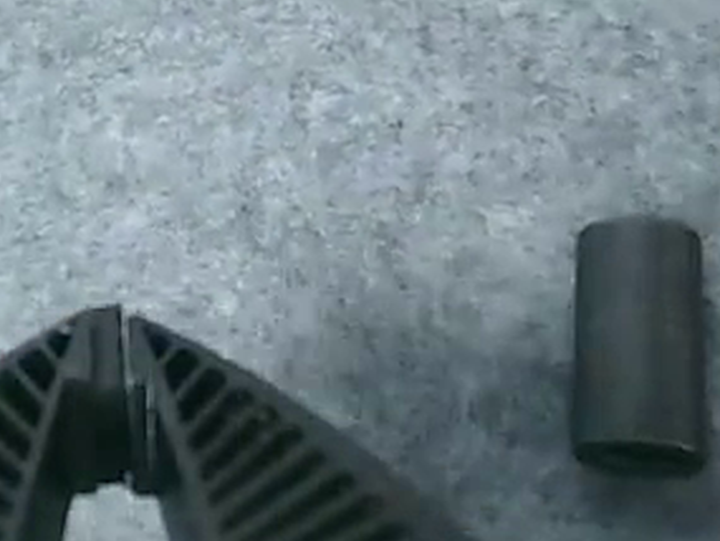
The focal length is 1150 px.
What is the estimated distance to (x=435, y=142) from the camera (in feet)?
0.525

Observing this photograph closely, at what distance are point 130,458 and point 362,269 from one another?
0.047 metres

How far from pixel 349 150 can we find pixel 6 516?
0.253ft

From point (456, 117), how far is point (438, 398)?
1.52 inches

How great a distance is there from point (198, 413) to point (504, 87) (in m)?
0.073

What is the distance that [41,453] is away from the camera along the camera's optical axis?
0.103 meters

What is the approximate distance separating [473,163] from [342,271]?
24mm

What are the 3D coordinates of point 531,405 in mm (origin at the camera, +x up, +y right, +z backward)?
(-17, 21, -152)

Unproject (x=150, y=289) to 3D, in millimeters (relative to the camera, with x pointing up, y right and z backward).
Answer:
(-3, -28, -153)

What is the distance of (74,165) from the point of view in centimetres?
15.8

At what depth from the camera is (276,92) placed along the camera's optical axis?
0.526 ft

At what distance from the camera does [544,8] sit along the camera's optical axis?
166mm

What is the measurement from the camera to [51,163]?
6.25 inches

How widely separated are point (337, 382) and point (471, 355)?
0.017 meters

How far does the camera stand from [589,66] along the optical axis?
0.540 feet

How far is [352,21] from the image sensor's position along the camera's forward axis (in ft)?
0.537

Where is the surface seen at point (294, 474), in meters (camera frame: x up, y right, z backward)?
(-0.018, -0.006, -0.105)

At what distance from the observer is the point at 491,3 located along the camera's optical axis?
0.545ft
